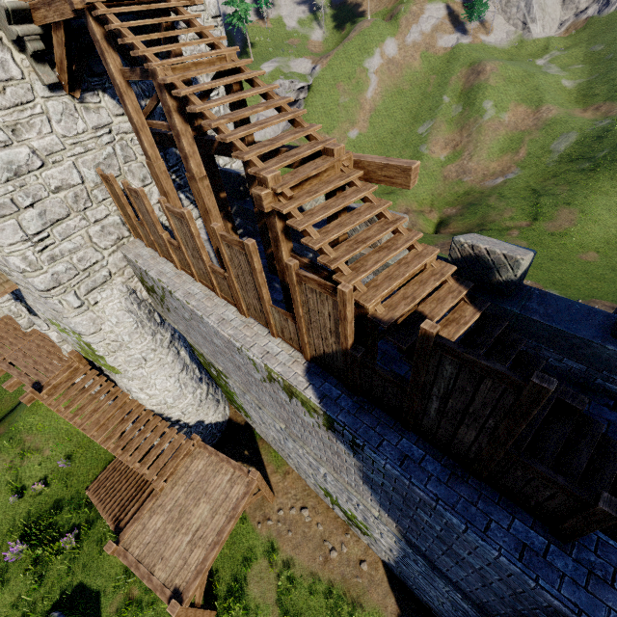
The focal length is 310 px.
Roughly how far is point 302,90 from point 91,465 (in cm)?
5897

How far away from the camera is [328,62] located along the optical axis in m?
54.2

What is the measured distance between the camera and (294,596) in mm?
11141

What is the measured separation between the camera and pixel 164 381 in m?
11.7

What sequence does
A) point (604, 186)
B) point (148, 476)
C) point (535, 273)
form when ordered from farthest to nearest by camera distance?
point (604, 186), point (535, 273), point (148, 476)

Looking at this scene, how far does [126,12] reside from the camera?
5586 mm

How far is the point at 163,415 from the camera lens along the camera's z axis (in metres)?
12.6

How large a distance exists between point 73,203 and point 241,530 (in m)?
13.1

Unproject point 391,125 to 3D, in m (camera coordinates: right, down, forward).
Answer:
(14.05, -30.78, 51.97)

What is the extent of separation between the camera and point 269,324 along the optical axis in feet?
19.7

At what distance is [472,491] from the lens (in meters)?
3.96

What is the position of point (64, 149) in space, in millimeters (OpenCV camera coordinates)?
(-6254, -4058, 7895)

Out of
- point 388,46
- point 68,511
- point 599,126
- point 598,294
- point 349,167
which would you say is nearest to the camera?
point 349,167

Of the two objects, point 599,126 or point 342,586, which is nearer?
point 342,586

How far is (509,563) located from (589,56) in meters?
76.7

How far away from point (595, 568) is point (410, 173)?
554cm

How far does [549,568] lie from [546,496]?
793mm

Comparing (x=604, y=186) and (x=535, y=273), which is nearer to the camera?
(x=535, y=273)

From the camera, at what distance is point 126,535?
10.2m

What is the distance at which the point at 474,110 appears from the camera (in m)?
47.4

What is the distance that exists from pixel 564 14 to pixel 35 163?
8772 cm

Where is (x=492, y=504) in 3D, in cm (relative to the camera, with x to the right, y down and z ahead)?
(228, 244, 383)
